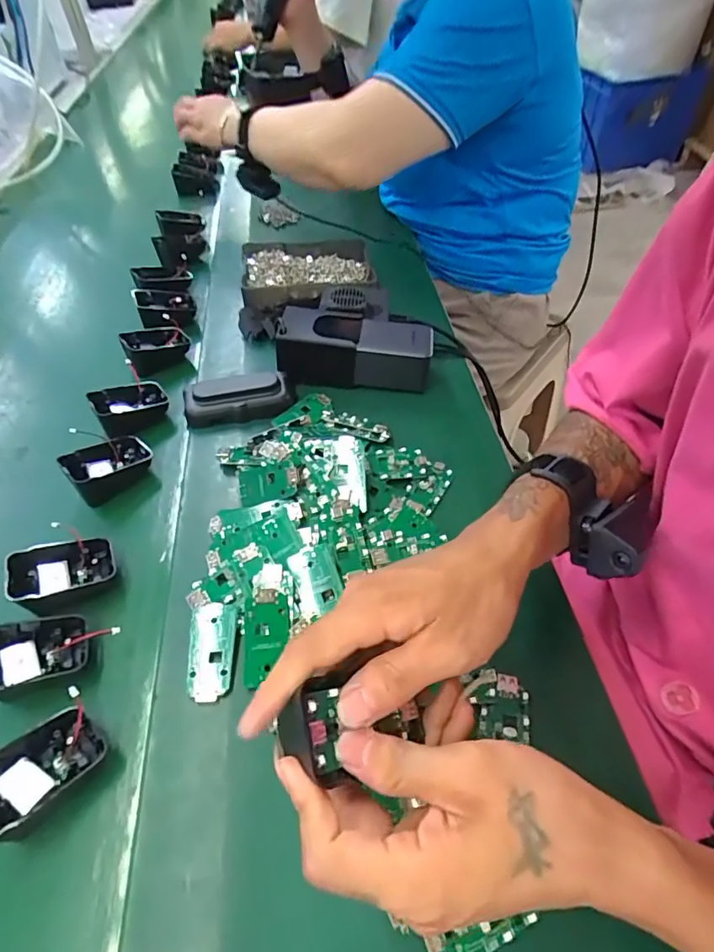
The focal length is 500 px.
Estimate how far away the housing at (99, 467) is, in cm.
44.7
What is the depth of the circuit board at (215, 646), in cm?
34.5
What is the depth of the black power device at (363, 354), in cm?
52.1
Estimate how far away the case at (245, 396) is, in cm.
49.6
